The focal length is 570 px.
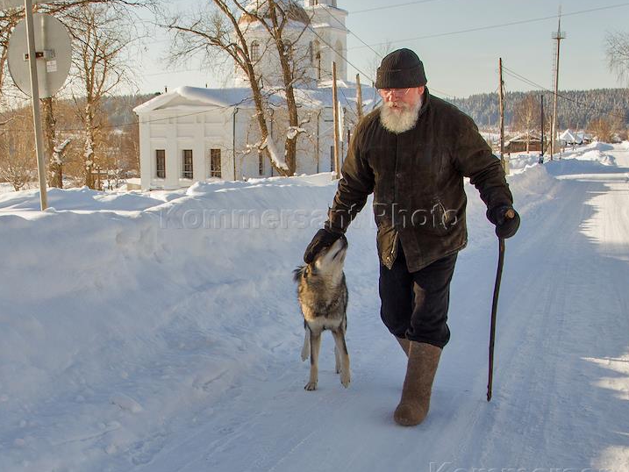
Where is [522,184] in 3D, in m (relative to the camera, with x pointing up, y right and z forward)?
(2.12, 8.56, 23.45)

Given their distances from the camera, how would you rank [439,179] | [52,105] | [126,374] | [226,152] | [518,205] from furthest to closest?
[226,152], [52,105], [518,205], [126,374], [439,179]

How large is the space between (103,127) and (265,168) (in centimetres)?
1288

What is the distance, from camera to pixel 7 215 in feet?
16.1

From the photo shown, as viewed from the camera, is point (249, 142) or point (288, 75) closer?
point (288, 75)

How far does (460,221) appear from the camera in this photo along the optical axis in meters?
3.80

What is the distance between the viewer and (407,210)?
373cm

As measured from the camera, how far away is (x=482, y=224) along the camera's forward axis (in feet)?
42.9

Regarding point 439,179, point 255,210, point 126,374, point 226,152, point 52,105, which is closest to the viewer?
point 439,179

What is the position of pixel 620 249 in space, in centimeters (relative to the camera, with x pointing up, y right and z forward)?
(-24, 562, 1051)

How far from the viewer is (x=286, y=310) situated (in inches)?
251

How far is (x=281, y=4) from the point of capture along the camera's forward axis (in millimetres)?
26186

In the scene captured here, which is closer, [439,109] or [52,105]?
[439,109]

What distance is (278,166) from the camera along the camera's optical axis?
2750cm

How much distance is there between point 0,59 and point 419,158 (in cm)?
902

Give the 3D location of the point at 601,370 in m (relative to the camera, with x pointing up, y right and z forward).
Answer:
(-1.07, 2.28, 4.59)

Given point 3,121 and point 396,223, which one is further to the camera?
point 3,121

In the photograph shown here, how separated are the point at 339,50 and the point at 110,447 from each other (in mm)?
45928

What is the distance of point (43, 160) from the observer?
5449 mm

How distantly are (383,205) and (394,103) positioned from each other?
0.68 meters

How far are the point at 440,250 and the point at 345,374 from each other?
1.31m

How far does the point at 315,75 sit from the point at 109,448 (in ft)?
140

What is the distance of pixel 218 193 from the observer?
828 cm
